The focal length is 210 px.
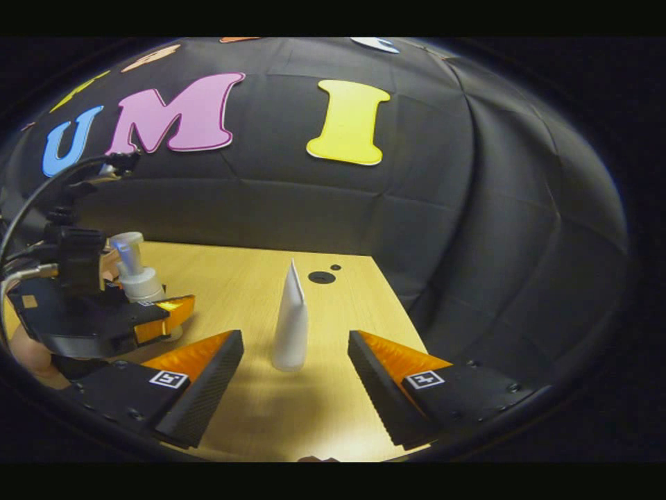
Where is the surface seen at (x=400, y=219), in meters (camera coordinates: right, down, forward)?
(0.178, -0.090, 0.519)

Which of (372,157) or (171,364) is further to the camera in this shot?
(372,157)

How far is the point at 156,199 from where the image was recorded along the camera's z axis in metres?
0.376

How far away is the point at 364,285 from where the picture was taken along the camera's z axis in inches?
15.82

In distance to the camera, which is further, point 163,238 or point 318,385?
point 163,238

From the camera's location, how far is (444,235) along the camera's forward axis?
0.562 m

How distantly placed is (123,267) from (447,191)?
678mm

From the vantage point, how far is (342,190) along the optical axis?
1.504 ft

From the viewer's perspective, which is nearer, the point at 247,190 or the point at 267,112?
the point at 267,112

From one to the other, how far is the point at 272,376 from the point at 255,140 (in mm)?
463

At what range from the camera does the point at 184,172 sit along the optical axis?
358 mm

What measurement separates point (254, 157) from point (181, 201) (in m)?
0.220

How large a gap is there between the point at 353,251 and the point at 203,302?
39.3cm

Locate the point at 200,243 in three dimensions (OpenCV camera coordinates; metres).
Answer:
(-0.347, -0.027, 0.475)

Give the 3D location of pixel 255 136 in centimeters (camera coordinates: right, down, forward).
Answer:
(-14.5, -27.7, 35.3)

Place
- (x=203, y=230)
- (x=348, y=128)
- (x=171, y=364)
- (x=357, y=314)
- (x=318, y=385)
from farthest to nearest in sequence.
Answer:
(x=203, y=230) → (x=348, y=128) → (x=357, y=314) → (x=318, y=385) → (x=171, y=364)

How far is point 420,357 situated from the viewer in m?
0.097

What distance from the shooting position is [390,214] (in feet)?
1.662

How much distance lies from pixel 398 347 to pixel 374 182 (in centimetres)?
42.4

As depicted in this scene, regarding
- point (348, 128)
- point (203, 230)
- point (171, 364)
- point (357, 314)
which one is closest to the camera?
point (171, 364)

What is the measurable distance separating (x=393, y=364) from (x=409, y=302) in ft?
2.118

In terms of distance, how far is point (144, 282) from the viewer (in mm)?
142

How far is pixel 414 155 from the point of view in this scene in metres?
0.427
